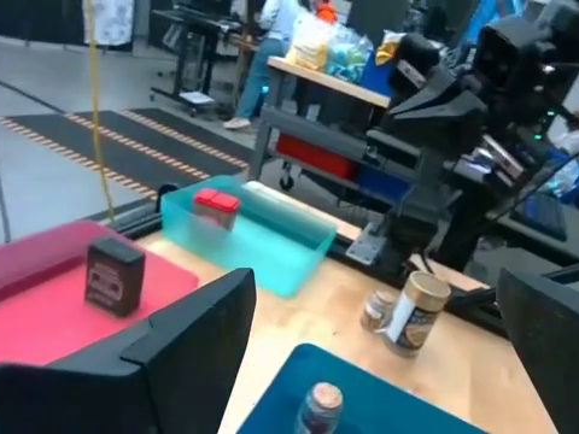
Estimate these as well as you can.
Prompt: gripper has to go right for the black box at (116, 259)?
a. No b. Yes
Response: a.

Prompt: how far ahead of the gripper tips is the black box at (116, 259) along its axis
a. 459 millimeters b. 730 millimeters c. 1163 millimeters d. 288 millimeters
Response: d.

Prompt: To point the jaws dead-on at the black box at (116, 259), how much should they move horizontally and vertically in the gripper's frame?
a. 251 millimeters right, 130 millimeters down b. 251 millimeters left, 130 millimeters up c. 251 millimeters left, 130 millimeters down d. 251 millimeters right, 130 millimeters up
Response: c.

